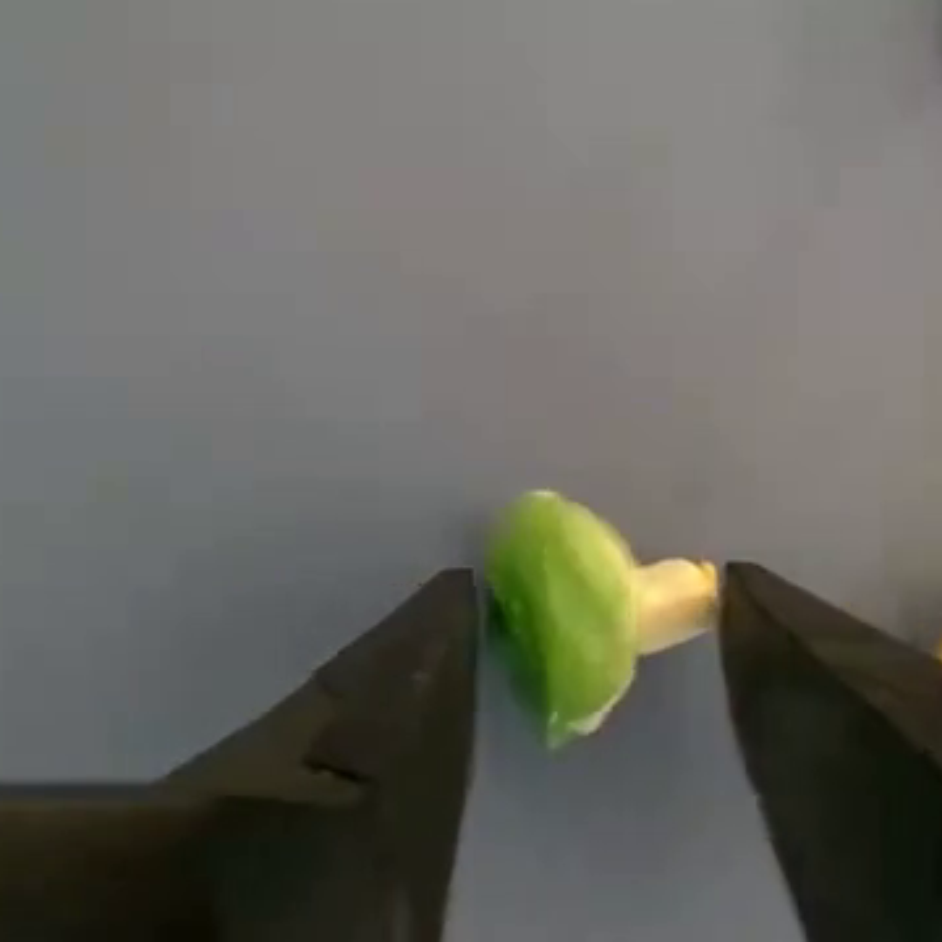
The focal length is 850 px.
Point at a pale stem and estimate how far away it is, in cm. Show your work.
Location: (673, 605)
Endpoints: (676, 561), (676, 645)
Span in pixels = 645 - 561 = 84 px
Actual span ≈ 1.1 cm
Depth = focal length * actual span / span in pixels = 850 * 1.1 / 84 = 11.1 cm
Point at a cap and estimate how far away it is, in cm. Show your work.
Location: (519, 603)
Endpoints: (557, 495), (565, 743)
Span in pixels = sqrt((565 - 557)^2 + (743 - 495)^2) = 248 px
Actual span ≈ 2.9 cm
Depth = focal length * actual span / span in pixels = 850 * 2.9 / 248 = 9.9 cm
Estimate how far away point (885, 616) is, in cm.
13.0
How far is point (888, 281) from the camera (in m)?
0.135
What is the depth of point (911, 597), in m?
0.132
